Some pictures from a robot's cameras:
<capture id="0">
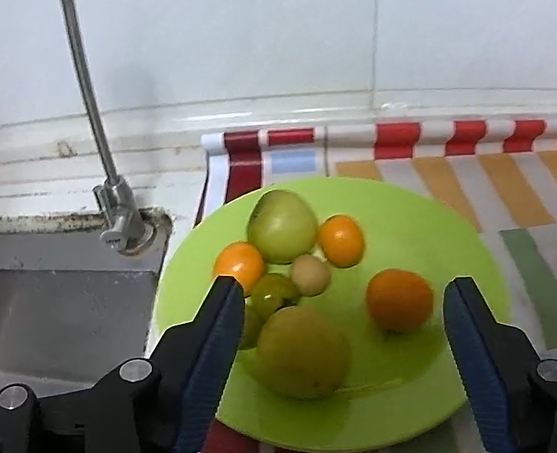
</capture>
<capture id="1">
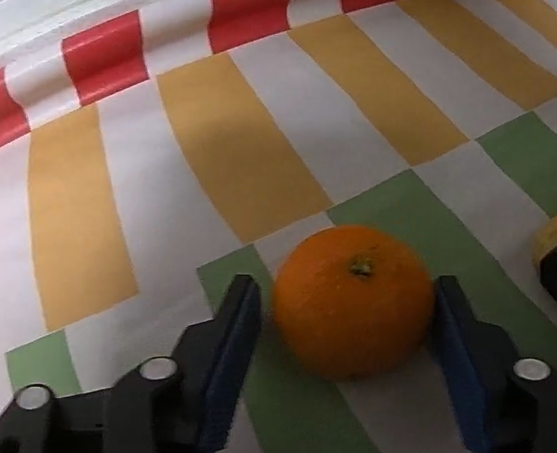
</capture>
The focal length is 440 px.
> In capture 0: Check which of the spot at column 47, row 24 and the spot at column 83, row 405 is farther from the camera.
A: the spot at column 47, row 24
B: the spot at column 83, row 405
A: the spot at column 47, row 24
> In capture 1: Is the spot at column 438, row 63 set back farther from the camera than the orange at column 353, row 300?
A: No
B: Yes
B: Yes
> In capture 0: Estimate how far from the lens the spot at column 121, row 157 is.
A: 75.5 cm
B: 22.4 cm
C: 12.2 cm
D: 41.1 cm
D: 41.1 cm
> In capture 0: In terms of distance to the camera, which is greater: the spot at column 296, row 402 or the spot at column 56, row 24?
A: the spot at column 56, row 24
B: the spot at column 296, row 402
A: the spot at column 56, row 24
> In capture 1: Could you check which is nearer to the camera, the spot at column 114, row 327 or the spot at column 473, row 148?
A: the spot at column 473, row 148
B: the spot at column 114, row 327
B: the spot at column 114, row 327
